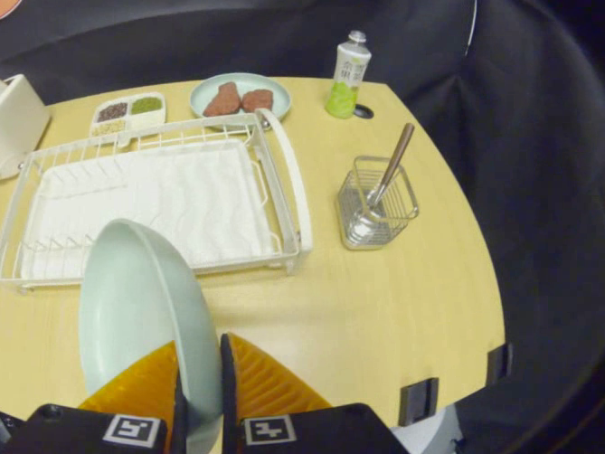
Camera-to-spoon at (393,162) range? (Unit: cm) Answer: Along the camera's viewing axis, the spoon at (393,162) is 35.2 cm out.
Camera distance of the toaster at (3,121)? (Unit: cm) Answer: The distance between the camera and the toaster at (3,121) comes out to 26.9 cm.
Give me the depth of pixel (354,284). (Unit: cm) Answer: The distance between the lens and pixel (354,284) is 38.8 cm.
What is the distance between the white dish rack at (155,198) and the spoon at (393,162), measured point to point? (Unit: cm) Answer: A straight line from the white dish rack at (155,198) to the spoon at (393,162) would be 34.2 cm long.
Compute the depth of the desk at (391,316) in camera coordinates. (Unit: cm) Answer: The scene depth at the desk at (391,316) is 37.1 cm.
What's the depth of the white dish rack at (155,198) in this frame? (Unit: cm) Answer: The depth of the white dish rack at (155,198) is 39.1 cm.
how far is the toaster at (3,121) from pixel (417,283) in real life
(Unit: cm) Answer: The direct distance between pixel (417,283) and the toaster at (3,121) works out to 76.2 cm.
